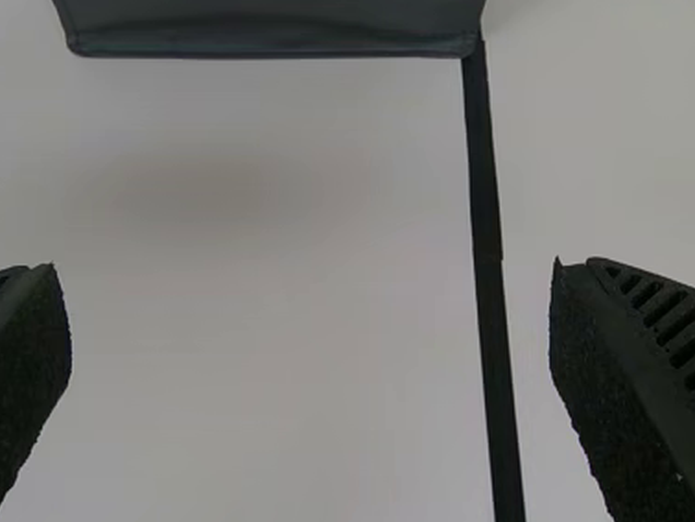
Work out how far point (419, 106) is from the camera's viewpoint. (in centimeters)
51.6 centimeters
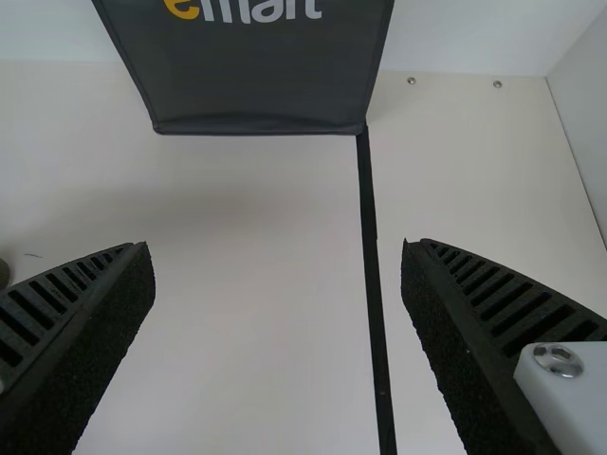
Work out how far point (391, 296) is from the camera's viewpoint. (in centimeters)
44.4 centimeters
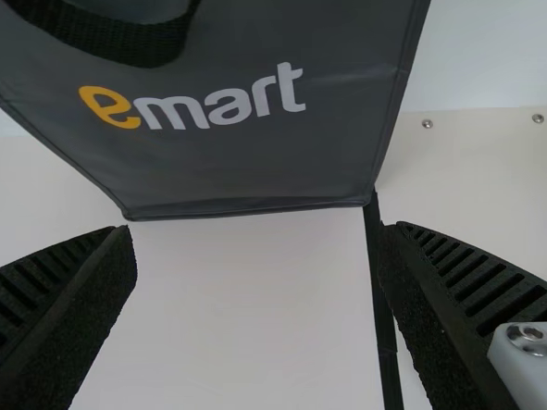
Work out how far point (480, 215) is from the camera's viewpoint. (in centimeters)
41.0 centimeters
